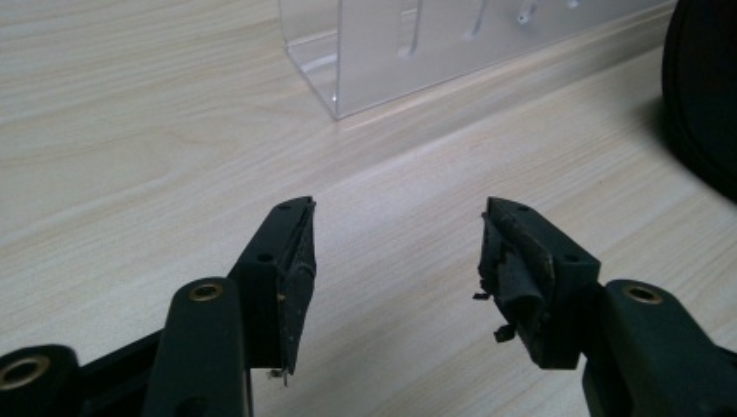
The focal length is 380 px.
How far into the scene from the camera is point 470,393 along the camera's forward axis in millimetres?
135

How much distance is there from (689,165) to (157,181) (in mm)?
273

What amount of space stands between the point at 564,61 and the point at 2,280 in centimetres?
30.9

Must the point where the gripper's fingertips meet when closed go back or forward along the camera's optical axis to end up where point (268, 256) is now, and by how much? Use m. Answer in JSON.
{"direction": "back", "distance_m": 0.038}

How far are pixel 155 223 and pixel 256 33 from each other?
0.137 metres

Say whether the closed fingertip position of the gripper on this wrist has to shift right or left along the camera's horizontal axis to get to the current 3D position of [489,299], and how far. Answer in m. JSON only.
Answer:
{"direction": "right", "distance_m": 0.039}

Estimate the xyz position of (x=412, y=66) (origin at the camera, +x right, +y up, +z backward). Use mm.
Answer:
(23, 74, -196)

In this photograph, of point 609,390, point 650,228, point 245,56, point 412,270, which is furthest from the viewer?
point 245,56

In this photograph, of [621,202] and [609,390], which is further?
[621,202]

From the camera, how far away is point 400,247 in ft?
0.535

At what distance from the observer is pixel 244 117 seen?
19.5 cm

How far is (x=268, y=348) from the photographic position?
0.076 m

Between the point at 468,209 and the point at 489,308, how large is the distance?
1.85 inches

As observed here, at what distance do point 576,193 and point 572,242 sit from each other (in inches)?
4.94

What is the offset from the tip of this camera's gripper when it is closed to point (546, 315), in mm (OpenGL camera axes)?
(26, -14, 39)

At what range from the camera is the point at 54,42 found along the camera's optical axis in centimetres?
21.2

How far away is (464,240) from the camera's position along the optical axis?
0.549 ft

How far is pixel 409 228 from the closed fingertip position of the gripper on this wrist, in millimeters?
56

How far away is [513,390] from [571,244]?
0.275ft

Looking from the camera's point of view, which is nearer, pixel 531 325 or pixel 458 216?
pixel 531 325

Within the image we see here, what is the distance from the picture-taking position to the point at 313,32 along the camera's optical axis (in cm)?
22.9

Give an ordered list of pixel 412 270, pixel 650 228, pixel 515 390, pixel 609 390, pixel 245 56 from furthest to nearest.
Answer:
pixel 245 56
pixel 650 228
pixel 412 270
pixel 515 390
pixel 609 390

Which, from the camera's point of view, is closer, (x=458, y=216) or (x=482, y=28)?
(x=458, y=216)

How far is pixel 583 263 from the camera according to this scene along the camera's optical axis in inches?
2.77

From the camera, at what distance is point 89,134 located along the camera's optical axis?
181 millimetres

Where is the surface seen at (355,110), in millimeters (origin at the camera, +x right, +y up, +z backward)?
(-7, 52, -200)

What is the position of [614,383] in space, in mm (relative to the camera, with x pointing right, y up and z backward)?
(42, -30, -64)
